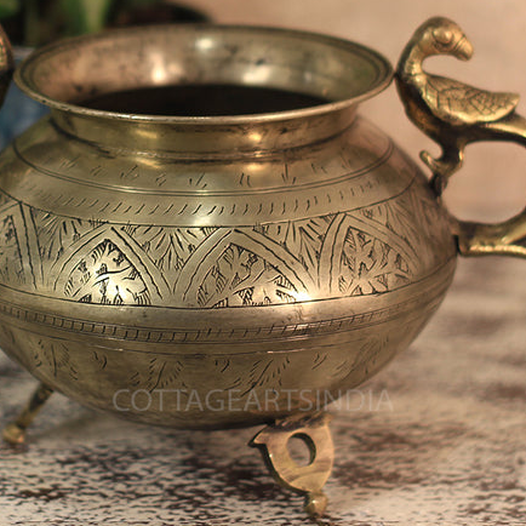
[request] Does the pot rim appear closer to the camera than the vintage brass pot seen at (204, 219) in this picture? Answer yes or no.
[reply] no
[request] How long would a straight line from the vintage brass pot seen at (204, 219) to the pot rim seen at (200, 38) be in mm? Leave out the unit.
[reply] 140
[request] Given 1000mm, is the decorative brass foot seen at (287, 463) nearer the camera than that? Answer yes or no.
[reply] yes
